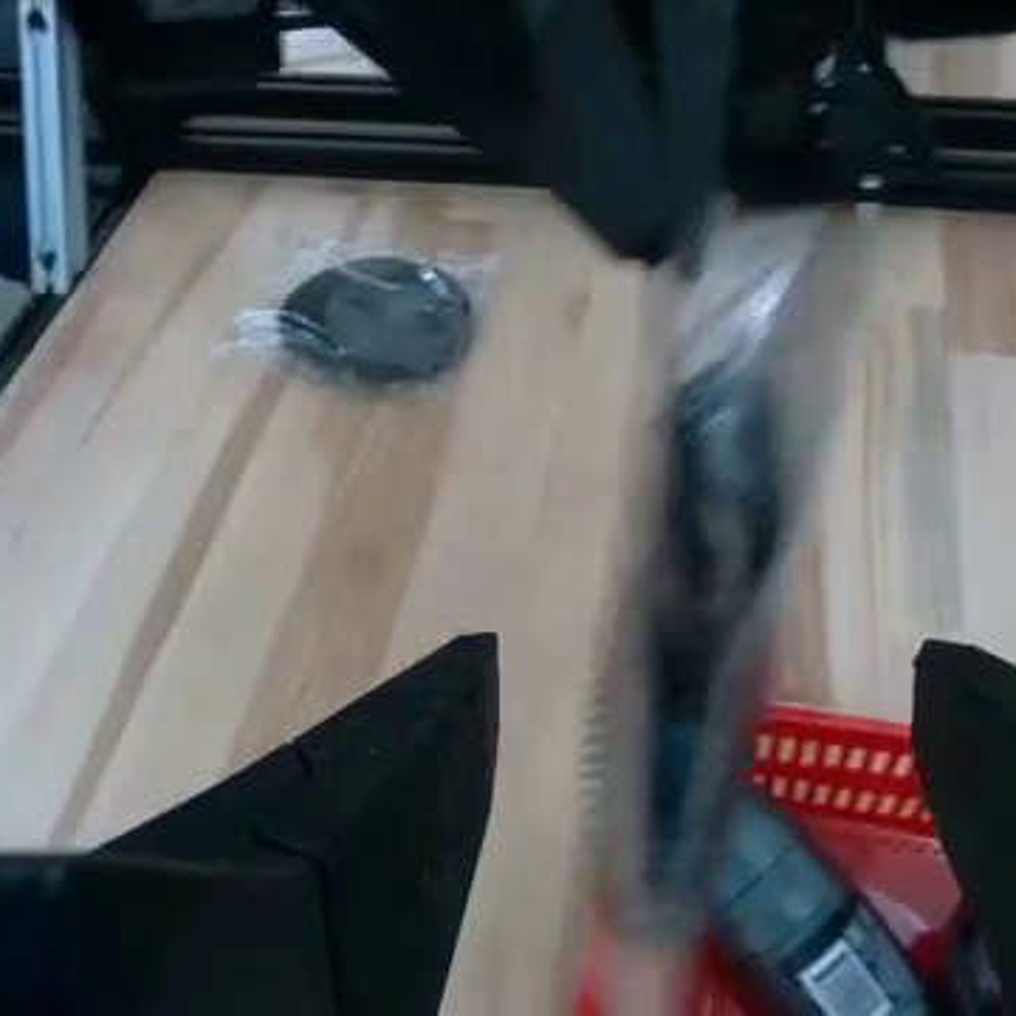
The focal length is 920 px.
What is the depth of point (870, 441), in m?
0.398
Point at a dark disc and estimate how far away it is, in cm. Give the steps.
Position in the image: (382, 309)
Edges: (297, 321), (469, 321)
Apparent span = 469 - 297 = 172 px
Real span ≈ 8.4 cm
Distance from the camera = focal length · real span / apparent span = 920 · 8.4 / 172 = 44.9 cm
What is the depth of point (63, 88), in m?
0.469
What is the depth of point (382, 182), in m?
0.522
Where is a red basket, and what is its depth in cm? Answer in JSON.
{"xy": [833, 760], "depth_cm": 28.2}
